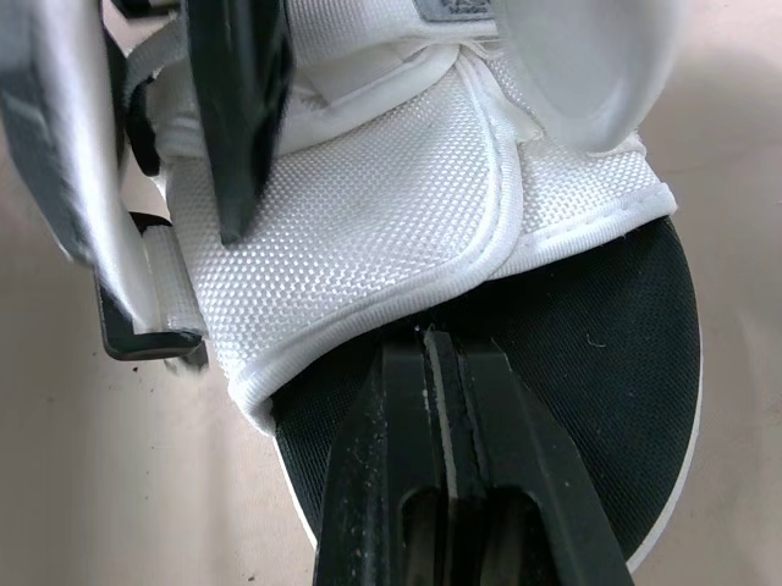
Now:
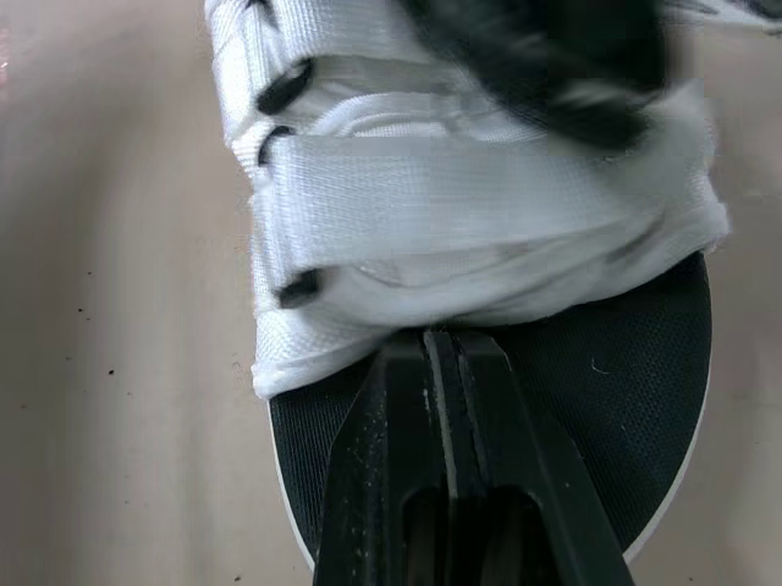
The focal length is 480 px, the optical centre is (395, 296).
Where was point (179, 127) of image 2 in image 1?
hidden
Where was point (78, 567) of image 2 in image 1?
[98, 558]
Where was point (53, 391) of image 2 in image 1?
[78, 385]
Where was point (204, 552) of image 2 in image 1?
[219, 550]
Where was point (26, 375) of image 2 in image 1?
[53, 368]
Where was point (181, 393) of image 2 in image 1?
[201, 392]
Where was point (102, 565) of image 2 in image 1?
[120, 558]
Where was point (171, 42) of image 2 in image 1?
hidden
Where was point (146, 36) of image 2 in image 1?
hidden
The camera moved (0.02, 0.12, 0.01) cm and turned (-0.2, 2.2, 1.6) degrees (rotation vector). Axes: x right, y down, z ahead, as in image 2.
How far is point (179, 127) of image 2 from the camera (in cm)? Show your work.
Match in image 1: hidden, so can't triangulate
Estimated depth ≈ 16.0 cm
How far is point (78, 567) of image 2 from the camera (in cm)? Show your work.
Match in image 1: (98, 558)
Lens distortion: small
With the camera's turn undone = (98, 558) rotated by (0.2, -2.2, -1.6) degrees = (80, 571)
Shift in y = 571 - 567 = 4 px, too small to triangulate
Estimated depth ≈ 10.3 cm
